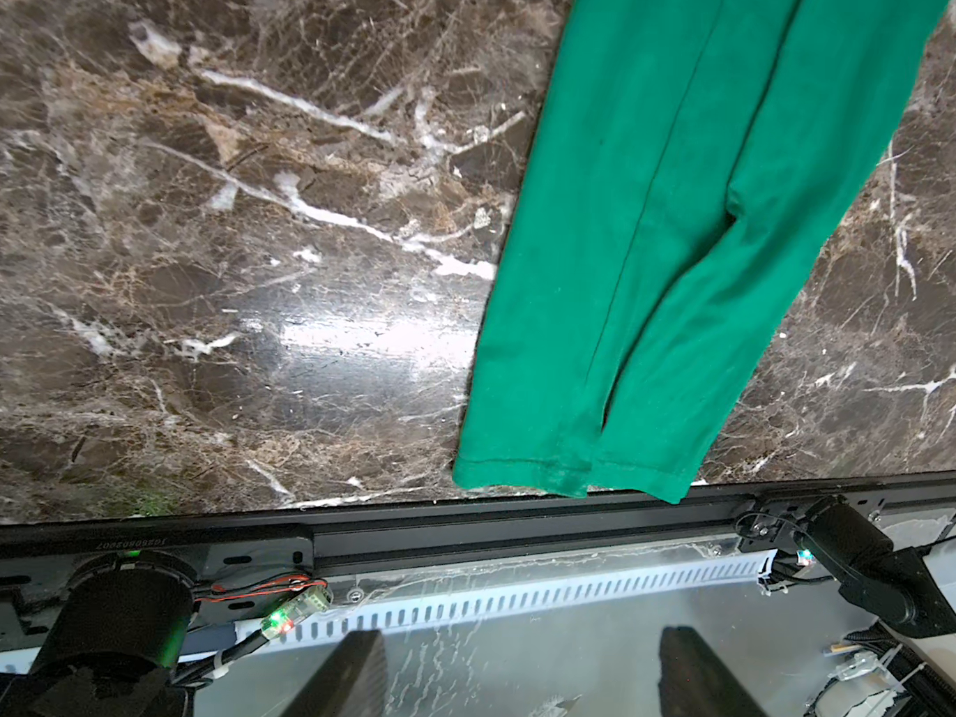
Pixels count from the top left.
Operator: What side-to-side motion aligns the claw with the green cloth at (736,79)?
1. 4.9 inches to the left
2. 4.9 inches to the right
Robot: 2
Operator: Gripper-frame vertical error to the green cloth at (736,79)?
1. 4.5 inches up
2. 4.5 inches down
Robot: 1
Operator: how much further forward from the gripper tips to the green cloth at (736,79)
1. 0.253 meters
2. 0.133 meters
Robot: 1
